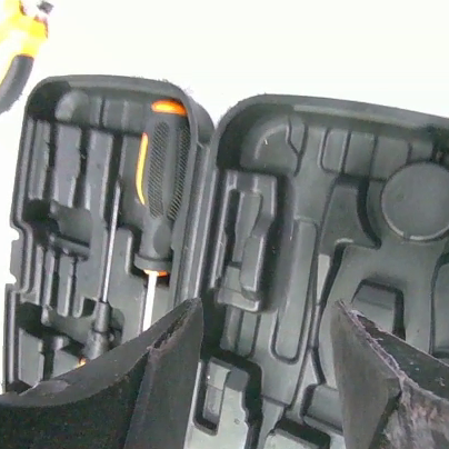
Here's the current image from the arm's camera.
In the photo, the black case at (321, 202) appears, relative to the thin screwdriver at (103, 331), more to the right.
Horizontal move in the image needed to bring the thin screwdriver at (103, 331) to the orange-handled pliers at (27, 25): left.
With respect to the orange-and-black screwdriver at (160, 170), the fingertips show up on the right side of the frame.
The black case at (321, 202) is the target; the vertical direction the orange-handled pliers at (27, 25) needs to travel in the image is down.
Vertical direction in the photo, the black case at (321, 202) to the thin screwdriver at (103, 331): down.
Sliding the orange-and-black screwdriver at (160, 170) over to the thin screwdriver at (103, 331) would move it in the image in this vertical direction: down.
